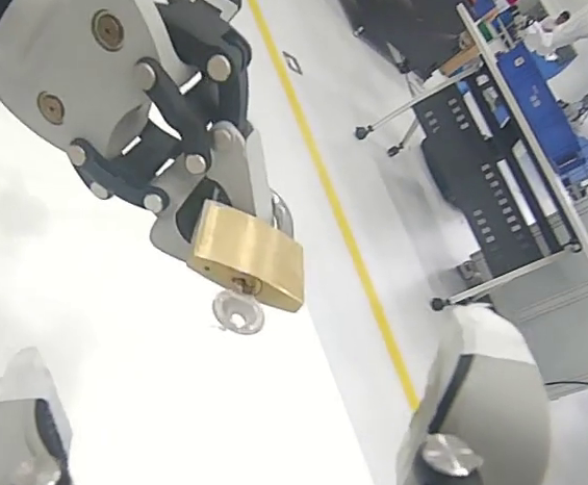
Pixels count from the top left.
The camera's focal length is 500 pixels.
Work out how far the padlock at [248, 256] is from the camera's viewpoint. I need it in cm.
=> 19.4 cm
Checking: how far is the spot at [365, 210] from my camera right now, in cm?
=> 273.2 cm
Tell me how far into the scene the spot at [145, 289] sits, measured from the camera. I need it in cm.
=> 40.1 cm
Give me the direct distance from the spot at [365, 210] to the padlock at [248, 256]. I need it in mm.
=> 2575 mm
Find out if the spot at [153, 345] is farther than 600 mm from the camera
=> Nope
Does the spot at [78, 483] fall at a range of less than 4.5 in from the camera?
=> Nope
